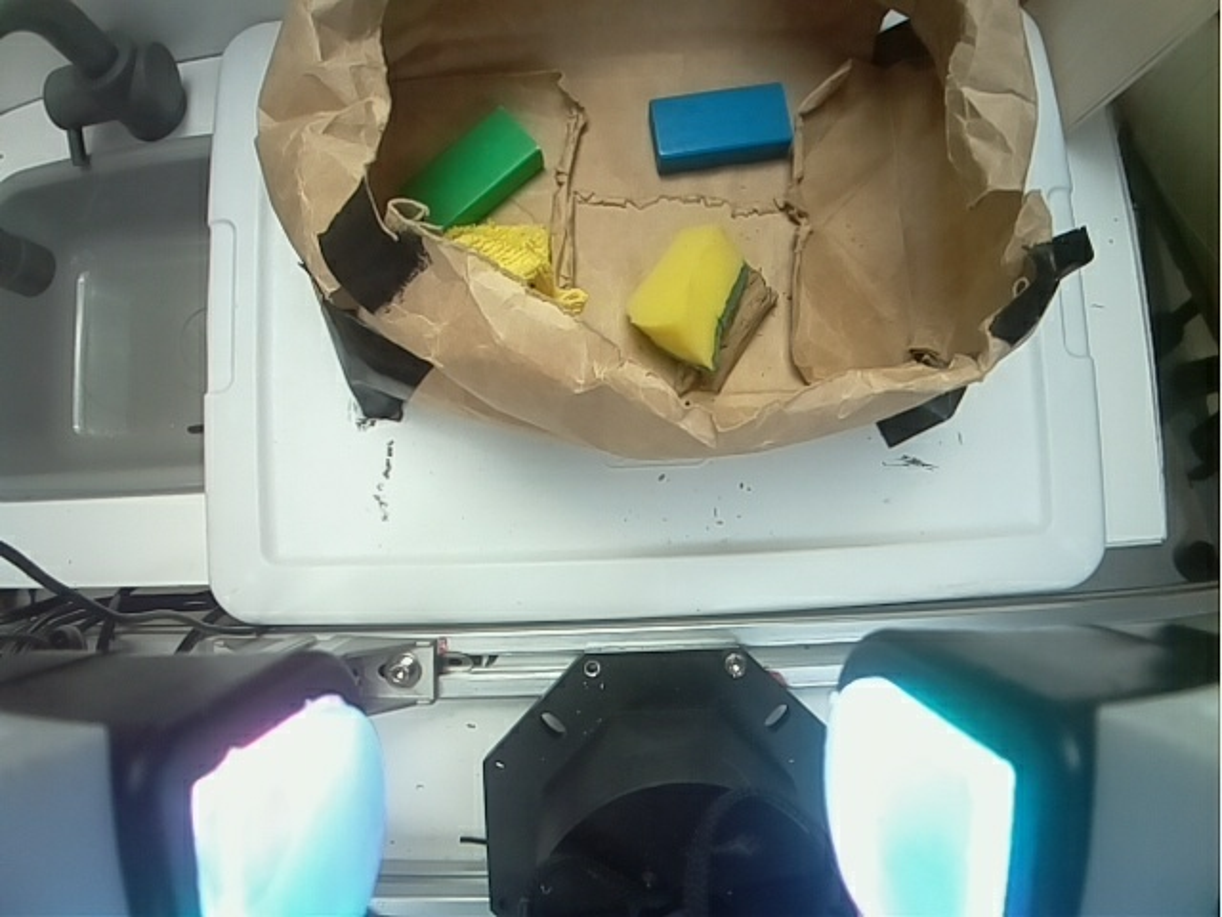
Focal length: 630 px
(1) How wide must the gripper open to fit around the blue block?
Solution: About 34 mm, judging by the image.
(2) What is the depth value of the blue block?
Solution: The blue block sits about 276 mm away.
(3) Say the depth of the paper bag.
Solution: I'd say 178 mm.
